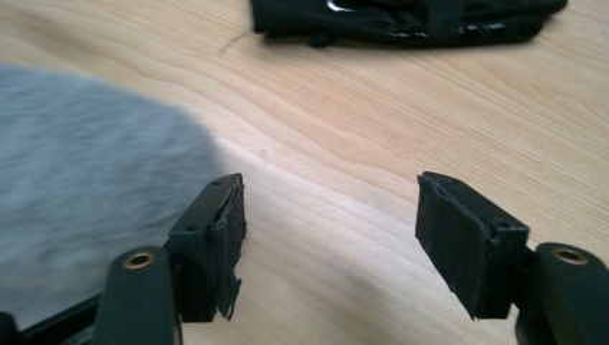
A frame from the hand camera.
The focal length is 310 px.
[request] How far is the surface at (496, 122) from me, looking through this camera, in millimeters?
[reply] 178 millimeters.
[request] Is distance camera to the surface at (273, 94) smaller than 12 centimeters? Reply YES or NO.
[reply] NO.
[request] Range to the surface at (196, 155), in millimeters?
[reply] 159 millimeters.
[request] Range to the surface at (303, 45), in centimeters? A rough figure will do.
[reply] 21 centimeters.
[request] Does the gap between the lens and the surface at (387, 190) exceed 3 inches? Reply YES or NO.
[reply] YES.
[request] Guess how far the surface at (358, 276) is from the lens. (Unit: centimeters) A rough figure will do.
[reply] 13 centimeters.
